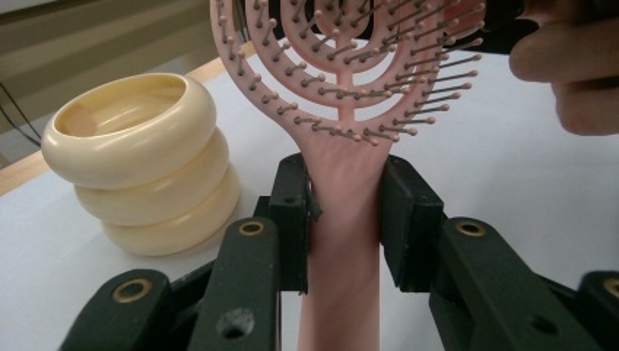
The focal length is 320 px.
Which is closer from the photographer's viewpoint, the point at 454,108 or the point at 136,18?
the point at 454,108

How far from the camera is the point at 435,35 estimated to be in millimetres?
85

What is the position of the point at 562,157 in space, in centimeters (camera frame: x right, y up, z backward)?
(21.3, 1.6, -26.4)

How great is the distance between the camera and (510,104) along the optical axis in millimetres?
330

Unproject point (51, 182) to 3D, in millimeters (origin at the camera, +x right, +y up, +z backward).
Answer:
(-257, -6, -313)

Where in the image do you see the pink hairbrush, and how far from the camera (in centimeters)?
[343, 94], 8.0 centimeters

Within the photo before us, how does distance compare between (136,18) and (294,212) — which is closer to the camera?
(294,212)

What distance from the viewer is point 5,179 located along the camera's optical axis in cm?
35.8

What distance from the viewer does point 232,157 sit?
315mm

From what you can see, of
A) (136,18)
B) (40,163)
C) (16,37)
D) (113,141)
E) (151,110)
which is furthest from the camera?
(136,18)

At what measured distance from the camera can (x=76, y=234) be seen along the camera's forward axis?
0.837 ft

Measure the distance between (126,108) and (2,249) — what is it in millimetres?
155

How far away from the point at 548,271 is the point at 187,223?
231mm

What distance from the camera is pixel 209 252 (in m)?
0.230

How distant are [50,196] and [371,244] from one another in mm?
332

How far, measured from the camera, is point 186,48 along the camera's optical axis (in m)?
1.619

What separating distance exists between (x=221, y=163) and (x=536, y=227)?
22.3cm

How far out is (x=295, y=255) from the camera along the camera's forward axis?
0.258 ft
